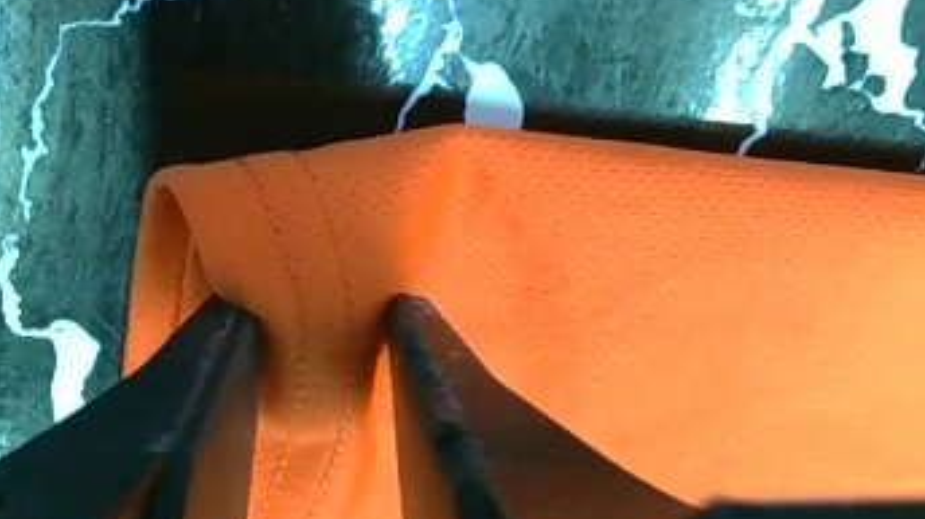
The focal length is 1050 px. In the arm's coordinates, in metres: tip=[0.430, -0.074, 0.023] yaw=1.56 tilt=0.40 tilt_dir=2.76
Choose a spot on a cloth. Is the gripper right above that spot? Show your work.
Cloth: pixel (754, 332)
Going straight down, the gripper lands at: (324, 317)
Error right in the image ~ 0.070 m
Error up in the image ~ -0.011 m
Image right, in the arm's axes = (cos(yaw), sin(yaw)) = (cos(1.56), sin(1.56)) = (0.011, 1.000)
Image up, in the arm's axes = (-sin(yaw), cos(yaw)) = (-1.000, 0.011)
Move = error right * image right + error up * image up = 0.070 * (0.011, 1.000) + (-0.011) * (-1.000, 0.011) = (0.012, 0.070) m
New position = tip + move = (0.430, -0.074) + (0.012, 0.070) = (0.442, -0.004) m
Length of the move = sqrt(0.012**2 + 0.070**2) = 0.071 m
Lined up (within 0.02 m)? 0.071 >= 0.02, so no
